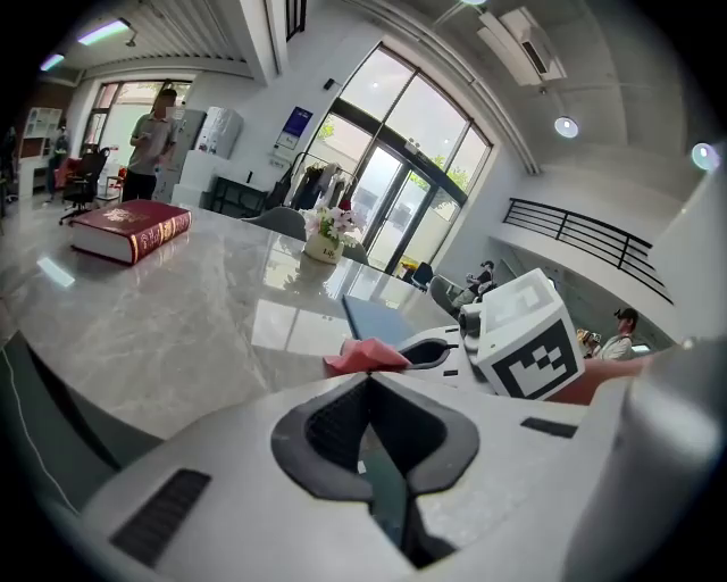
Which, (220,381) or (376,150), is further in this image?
(376,150)

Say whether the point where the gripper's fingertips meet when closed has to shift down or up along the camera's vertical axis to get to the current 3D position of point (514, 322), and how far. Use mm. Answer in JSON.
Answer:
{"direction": "up", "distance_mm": 32}

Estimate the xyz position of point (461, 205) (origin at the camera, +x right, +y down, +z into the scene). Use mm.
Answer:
(2301, -1994, 3533)

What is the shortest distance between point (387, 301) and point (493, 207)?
4.65m

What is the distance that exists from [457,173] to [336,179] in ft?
9.28

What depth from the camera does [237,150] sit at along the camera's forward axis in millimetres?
1803

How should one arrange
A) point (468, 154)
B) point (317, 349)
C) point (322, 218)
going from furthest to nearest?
point (468, 154) → point (322, 218) → point (317, 349)

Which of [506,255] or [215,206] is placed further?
[506,255]

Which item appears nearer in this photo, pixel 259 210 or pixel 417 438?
pixel 417 438

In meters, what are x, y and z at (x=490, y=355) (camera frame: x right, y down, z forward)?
(0.075, 0.040, 0.086)

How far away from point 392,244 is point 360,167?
1679 millimetres

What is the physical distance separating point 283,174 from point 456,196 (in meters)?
3.58

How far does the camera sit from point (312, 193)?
7.751 ft

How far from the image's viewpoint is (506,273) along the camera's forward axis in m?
4.38

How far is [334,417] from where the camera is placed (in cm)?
6.8

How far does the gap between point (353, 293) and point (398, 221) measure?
134.06 inches

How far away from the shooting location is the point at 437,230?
3715 millimetres

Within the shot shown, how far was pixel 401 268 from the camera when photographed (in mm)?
3789

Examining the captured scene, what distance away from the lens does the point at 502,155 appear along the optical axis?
2.84 metres

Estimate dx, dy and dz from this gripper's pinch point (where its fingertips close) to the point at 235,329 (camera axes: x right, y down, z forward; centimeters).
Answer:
(-16.0, -0.6, 6.2)

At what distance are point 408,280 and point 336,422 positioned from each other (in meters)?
3.58

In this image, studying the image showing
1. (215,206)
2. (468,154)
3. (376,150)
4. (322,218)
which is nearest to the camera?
(322,218)

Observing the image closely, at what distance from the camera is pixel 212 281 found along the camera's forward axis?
0.698ft

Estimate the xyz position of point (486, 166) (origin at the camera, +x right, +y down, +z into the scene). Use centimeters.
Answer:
(290.7, -292.7, 306.6)

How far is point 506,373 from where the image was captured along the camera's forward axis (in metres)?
0.08

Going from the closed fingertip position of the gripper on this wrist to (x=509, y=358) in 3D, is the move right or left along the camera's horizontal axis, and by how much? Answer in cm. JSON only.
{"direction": "right", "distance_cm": 7.9}

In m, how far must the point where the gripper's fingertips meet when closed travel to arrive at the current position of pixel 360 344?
0.07
